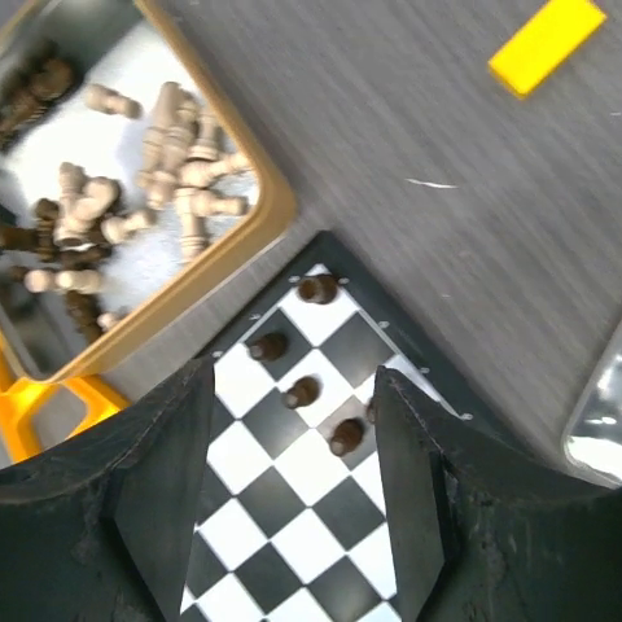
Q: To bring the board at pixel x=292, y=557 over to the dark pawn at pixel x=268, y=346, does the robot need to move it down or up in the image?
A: up
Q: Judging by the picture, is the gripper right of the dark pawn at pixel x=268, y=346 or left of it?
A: right
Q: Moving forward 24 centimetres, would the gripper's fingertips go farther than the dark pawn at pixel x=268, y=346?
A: yes
